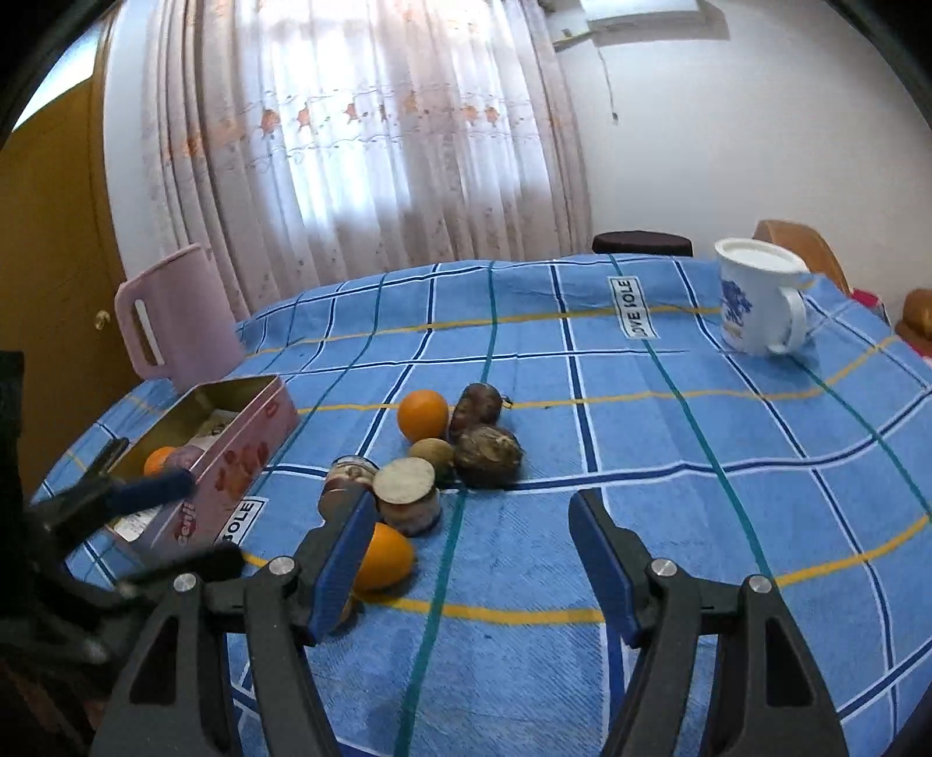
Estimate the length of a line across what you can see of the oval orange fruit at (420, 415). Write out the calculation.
True span ~ 3.5 cm
Edge pixels: (397, 419), (448, 411)
Apparent span = sqrt((448 - 397)**2 + (419 - 411)**2) = 52 px
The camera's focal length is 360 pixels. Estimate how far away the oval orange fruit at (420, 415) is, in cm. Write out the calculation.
Depth = focal length * true span / apparent span = 360 * 3.5 / 52 = 24.2 cm
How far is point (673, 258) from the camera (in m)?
0.361
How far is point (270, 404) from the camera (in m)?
0.264
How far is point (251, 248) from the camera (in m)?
0.917
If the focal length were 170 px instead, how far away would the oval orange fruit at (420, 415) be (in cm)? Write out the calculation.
Depth = focal length * true span / apparent span = 170 * 3.5 / 52 = 11.4 cm
